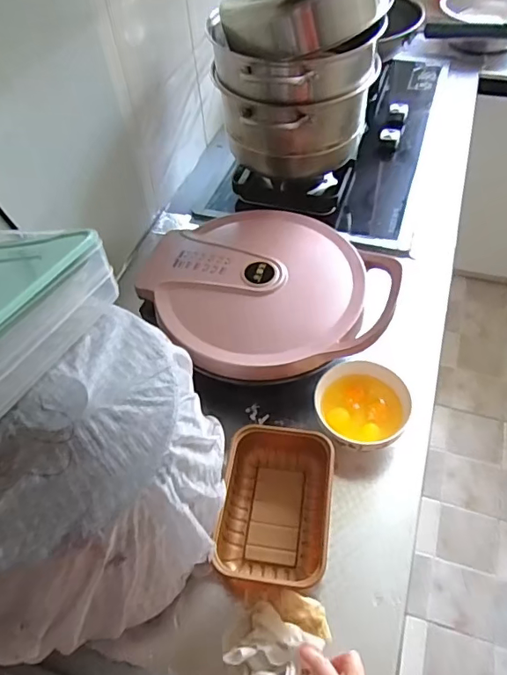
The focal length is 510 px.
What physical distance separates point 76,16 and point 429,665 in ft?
5.14

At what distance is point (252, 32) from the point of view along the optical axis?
2.654 ft

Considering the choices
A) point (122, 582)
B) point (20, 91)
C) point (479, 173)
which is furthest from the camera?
point (479, 173)

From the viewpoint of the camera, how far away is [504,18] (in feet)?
4.88

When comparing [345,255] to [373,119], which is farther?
[373,119]

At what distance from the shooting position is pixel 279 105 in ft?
2.85

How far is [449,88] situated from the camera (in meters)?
1.33

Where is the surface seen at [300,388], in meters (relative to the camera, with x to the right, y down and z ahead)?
(0.075, 0.082, 0.806)

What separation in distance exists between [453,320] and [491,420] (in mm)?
426

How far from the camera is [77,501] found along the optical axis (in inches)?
15.56

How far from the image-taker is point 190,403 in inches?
19.69

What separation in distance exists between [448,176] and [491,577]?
1.08 metres

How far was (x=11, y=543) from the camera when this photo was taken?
15.26 inches

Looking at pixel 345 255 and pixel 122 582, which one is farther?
pixel 345 255

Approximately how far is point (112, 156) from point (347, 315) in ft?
1.54

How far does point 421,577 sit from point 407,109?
1.24 metres

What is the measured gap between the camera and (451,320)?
76.86 inches

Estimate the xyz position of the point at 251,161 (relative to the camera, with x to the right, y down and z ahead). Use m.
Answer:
(-0.004, -0.352, 1.009)

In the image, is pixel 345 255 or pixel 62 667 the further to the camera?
pixel 345 255

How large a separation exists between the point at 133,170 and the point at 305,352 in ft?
1.61

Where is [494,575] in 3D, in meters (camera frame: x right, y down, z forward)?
(0.666, 0.659, 1.398)

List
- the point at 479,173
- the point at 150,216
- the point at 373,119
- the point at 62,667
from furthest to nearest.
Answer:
the point at 479,173 → the point at 373,119 → the point at 150,216 → the point at 62,667

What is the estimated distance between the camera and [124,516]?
1.327 feet
